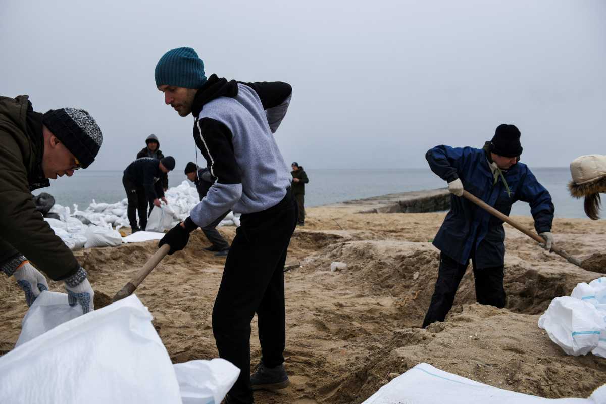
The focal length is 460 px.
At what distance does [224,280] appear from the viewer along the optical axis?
6.74 feet

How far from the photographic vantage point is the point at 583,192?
3.18 m

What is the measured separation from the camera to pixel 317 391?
2404mm

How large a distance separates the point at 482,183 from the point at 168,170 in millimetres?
5011

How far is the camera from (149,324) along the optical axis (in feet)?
4.31

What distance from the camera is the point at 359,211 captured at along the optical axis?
12328 mm

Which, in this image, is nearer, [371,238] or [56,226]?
[56,226]

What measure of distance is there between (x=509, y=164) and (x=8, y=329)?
12.4 ft

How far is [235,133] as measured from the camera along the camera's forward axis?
1892 mm

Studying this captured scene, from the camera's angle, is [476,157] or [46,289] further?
[476,157]

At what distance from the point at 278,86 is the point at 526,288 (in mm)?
2966

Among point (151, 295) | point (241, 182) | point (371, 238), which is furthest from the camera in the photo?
point (371, 238)

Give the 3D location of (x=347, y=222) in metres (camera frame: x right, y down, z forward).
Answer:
(0.97, 0.46, 10.09)

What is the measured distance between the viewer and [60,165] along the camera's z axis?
181 centimetres

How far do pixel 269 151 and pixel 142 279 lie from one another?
2.52 feet

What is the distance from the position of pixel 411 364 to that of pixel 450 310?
2039 mm

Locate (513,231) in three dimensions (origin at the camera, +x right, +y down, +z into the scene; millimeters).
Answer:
(3216, 443, 7031)

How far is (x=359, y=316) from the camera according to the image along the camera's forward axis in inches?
153

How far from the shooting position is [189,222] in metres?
2.02

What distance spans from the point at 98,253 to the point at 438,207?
15.0m

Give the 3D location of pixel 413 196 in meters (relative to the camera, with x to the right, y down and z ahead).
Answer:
(4.16, -0.22, 17.36)

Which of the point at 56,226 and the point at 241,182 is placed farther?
the point at 56,226

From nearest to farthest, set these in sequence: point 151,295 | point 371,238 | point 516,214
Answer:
point 151,295 → point 371,238 → point 516,214
